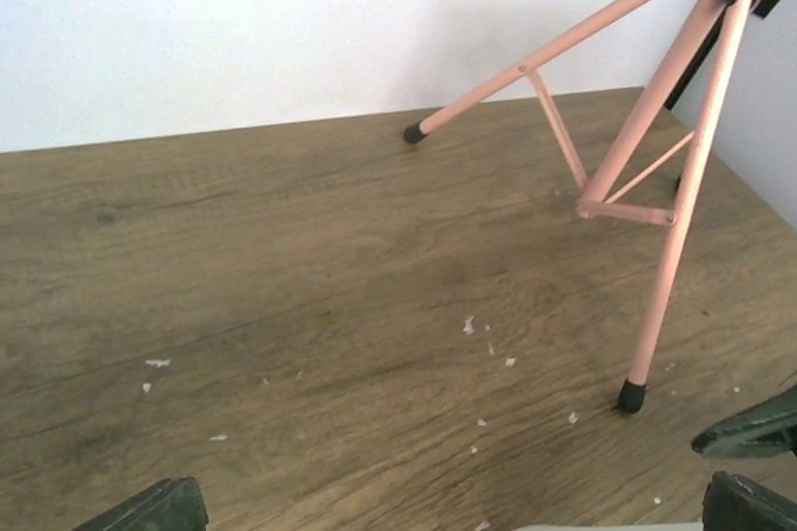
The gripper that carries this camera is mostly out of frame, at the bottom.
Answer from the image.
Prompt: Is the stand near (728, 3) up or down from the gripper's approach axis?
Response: Move the gripper up.

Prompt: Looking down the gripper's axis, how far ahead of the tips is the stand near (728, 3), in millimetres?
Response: Approximately 339mm.

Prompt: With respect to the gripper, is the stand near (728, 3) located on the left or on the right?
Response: Easy: right.

